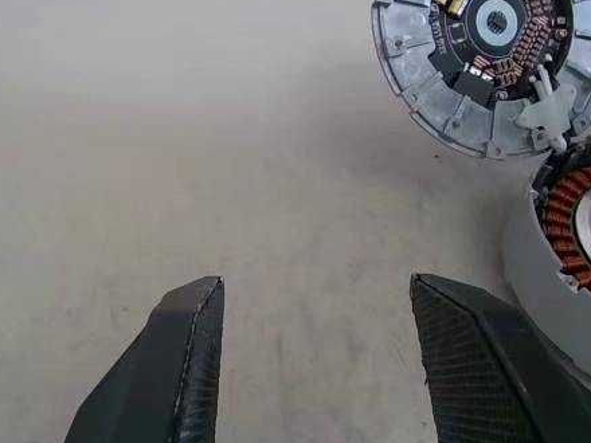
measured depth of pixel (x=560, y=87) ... 0.175 meters.
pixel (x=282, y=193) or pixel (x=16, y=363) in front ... Pixel (x=16, y=363).
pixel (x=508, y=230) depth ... 0.170 meters.
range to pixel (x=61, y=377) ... 0.136 meters.
